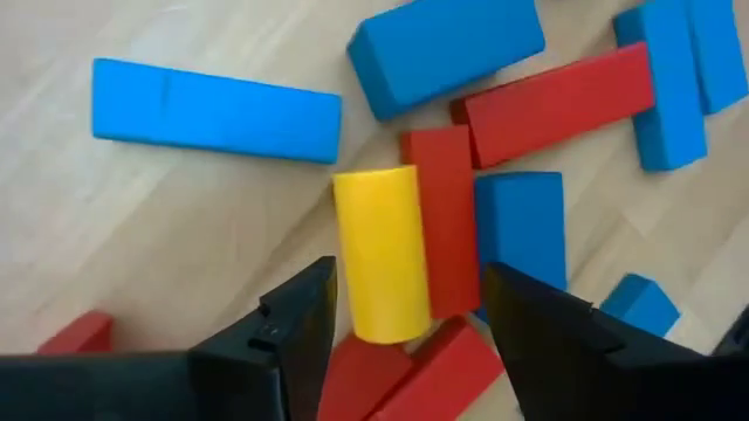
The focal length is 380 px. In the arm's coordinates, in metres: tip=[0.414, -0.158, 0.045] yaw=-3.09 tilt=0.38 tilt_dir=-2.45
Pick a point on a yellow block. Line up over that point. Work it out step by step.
Yellow block: pixel (380, 250)
Spot straight below the gripper: (390, 264)
Gap right in the picture ≈ -0.003 m
Gap up in the picture ≈ 0.004 m
Picture right, in the arm's axes = (cos(yaw), sin(yaw)) = (cos(-3.09), sin(-3.09)) = (-0.999, -0.052)
Picture up, in the arm's axes = (-sin(yaw), cos(yaw)) = (0.052, -0.999)
Move = gap right × picture right + gap up × picture up = -0.003 × (-0.999, -0.052) + 0.004 × (0.052, -0.999) = (0.003, -0.004) m
Goal = tip + move = (0.414, -0.158) + (0.003, -0.004) = (0.417, -0.162) m
Length of the move = √(0.003² + (-0.004)²) = 0.005 m
Lined up to begin with (within 0.02 m)? 0.005 < 0.02, so yes
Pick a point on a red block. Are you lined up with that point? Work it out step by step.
Red block: pixel (447, 211)
Spot straight below the gripper: (390, 264)
Gap right in the picture ≈ 0.028 m
Gap up in the picture ≈ 0.016 m
Picture right, in the arm's axes = (cos(yaw), sin(yaw)) = (cos(-3.09), sin(-3.09)) = (-0.999, -0.052)
Picture up, in the arm's axes = (-sin(yaw), cos(yaw)) = (0.052, -0.999)
Move = gap right × picture right + gap up × picture up = 0.028 × (-0.999, -0.052) + 0.016 × (0.052, -0.999) = (-0.027, -0.017) m
Goal = tip + move = (0.414, -0.158) + (-0.027, -0.017) = (0.387, -0.175) m
Length of the move = √((-0.027)² + (-0.017)²) = 0.032 m
Lined up (within 0.02 m)? 0.032 ≥ 0.02, so no
